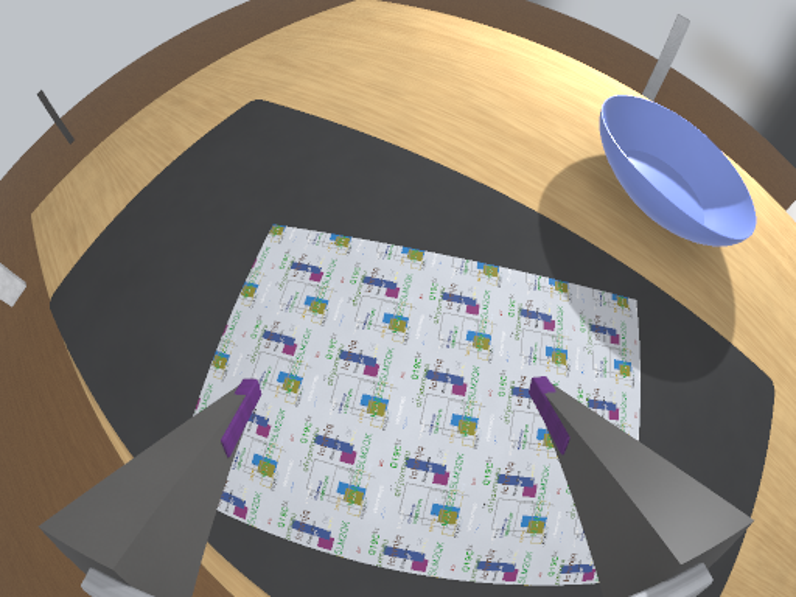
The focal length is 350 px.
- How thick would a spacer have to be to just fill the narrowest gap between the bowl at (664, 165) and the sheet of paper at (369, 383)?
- Approximately 7 cm
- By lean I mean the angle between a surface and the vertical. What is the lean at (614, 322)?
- Approximately 90 degrees
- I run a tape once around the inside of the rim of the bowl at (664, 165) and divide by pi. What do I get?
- Approximately 20 cm
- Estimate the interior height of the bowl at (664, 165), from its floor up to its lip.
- Approximately 5 cm
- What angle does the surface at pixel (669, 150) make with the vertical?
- Approximately 48 degrees
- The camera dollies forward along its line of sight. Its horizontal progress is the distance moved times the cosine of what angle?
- Approximately 64 degrees
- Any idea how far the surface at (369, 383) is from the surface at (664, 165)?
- Approximately 40 cm
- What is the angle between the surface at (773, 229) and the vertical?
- Approximately 90 degrees
